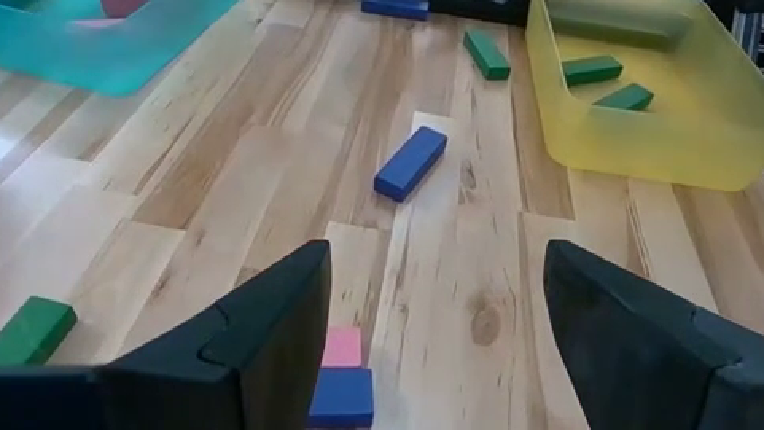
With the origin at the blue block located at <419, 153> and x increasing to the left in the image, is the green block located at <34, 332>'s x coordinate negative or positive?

Positive

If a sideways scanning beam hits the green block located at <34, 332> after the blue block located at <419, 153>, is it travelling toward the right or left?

Left

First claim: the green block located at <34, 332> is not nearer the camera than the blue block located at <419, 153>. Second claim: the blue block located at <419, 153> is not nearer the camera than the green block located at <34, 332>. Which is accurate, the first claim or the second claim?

The second claim

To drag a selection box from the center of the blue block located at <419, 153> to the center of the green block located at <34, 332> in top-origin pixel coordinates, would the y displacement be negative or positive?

Positive

